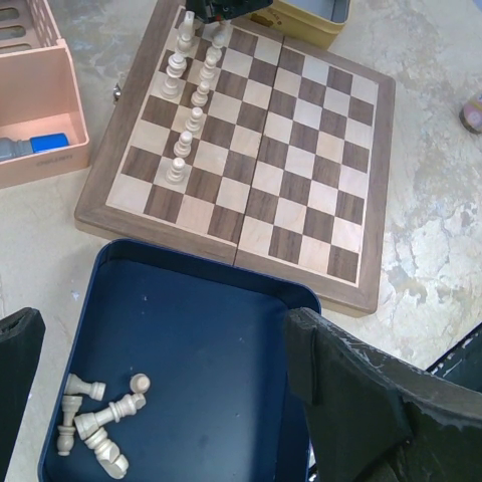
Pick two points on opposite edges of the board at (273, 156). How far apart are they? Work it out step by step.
Real size ≈ 28.2 cm
Edge pixels: (118, 106), (384, 192)
Size in pixels = sqrt((384 - 118)^2 + (192 - 106)^2) = 280 px
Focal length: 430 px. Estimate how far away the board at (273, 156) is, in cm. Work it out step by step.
Distance from the camera = focal length * real size / size in pixels = 430 * 28.2 / 280 = 43.3 cm
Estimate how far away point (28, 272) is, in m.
0.362
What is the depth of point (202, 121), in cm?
42.1
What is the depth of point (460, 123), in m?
0.540
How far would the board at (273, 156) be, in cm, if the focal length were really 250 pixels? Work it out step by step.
Distance from the camera = focal length * real size / size in pixels = 250 * 28.2 / 280 = 25.2 cm
